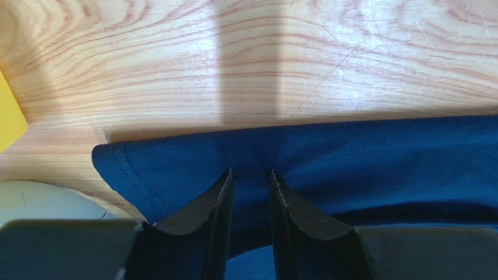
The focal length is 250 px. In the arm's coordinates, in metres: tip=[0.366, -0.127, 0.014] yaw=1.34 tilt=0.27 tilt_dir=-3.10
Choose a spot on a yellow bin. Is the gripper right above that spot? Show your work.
Yellow bin: at (13, 121)
Spot straight below the gripper: (251, 173)
Error right in the picture ≈ -0.124 m
Error up in the picture ≈ 0.035 m
Picture right, in the arm's axes = (cos(yaw), sin(yaw)) = (cos(1.34), sin(1.34)) = (0.229, 0.973)
Picture up, in the arm's axes = (-sin(yaw), cos(yaw)) = (-0.973, 0.229)
Move = error right * picture right + error up * picture up = -0.124 * (0.229, 0.973) + 0.035 * (-0.973, 0.229) = (-0.062, -0.113) m
Target = tip + move = (0.366, -0.127) + (-0.062, -0.113) = (0.304, -0.240) m
Distance to move = sqrt((-0.062)^2 + (-0.113)^2) = 0.129 m
Lined up (within 0.02 m)? 0.129 >= 0.02, so no
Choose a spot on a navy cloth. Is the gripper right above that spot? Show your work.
Navy cloth: at (402, 171)
Spot straight below the gripper: (251, 173)
Error right in the picture ≈ 0.084 m
Error up in the picture ≈ 0.009 m
Picture right, in the arm's axes = (cos(yaw), sin(yaw)) = (cos(1.34), sin(1.34)) = (0.229, 0.973)
Picture up, in the arm's axes = (-sin(yaw), cos(yaw)) = (-0.973, 0.229)
Move = error right * picture right + error up * picture up = 0.084 * (0.229, 0.973) + 0.009 * (-0.973, 0.229) = (0.010, 0.084) m
Target = tip + move = (0.366, -0.127) + (0.010, 0.084) = (0.376, -0.043) m
Distance to move = sqrt(0.010^2 + 0.084^2) = 0.085 m
Lined up (within 0.02 m)? 0.085 >= 0.02, so no
